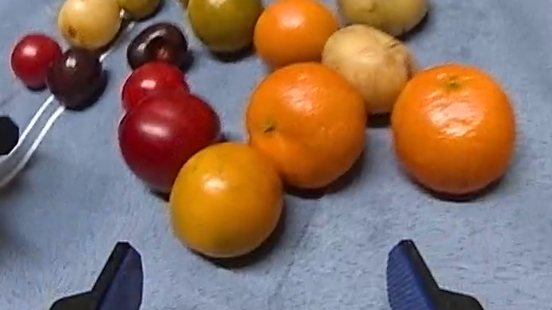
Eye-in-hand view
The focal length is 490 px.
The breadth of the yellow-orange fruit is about 3.7 cm.
